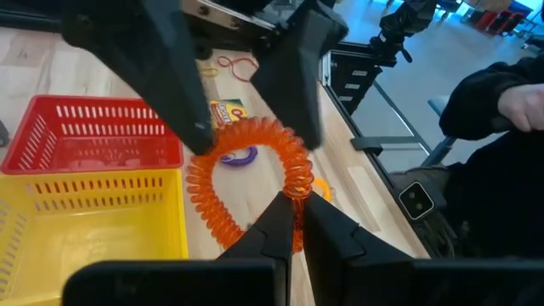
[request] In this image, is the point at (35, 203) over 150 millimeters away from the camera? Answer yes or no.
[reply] yes
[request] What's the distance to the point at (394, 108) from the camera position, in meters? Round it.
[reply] about 2.32 meters
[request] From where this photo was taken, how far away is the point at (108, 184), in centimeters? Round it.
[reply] about 27 centimeters
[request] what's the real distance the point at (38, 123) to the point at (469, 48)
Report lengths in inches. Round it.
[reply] about 205 inches
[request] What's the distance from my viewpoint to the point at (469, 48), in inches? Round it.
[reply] about 161 inches
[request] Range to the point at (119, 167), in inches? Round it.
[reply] about 11 inches
